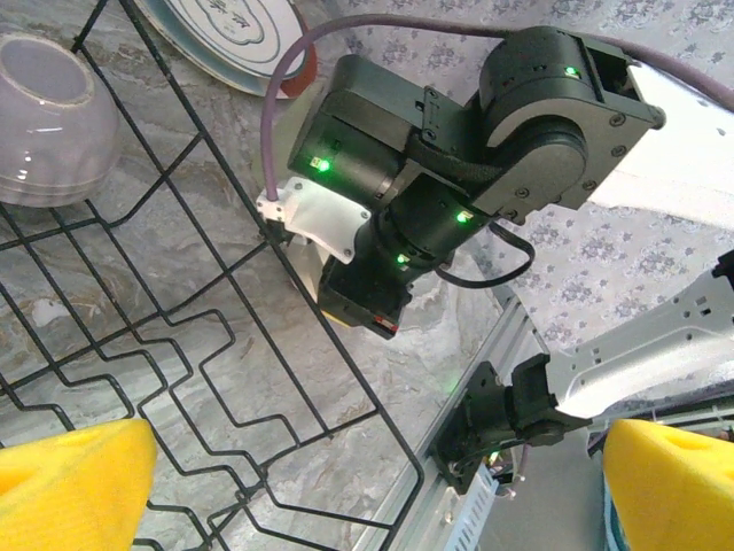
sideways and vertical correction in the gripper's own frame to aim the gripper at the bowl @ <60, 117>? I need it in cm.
Shift 18.8 cm left and 4.3 cm up.

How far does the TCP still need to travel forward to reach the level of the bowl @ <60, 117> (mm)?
Approximately 206 mm.

